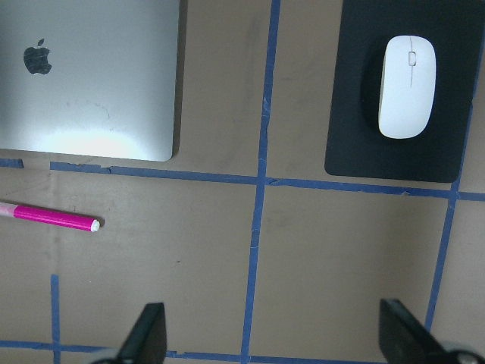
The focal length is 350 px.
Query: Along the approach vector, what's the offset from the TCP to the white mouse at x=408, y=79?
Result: 9.4in or so.
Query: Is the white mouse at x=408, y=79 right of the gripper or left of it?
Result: Confirmed: right.
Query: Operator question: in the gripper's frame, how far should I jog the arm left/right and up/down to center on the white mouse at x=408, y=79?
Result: Shift 6.5in to the right and 5.7in up.
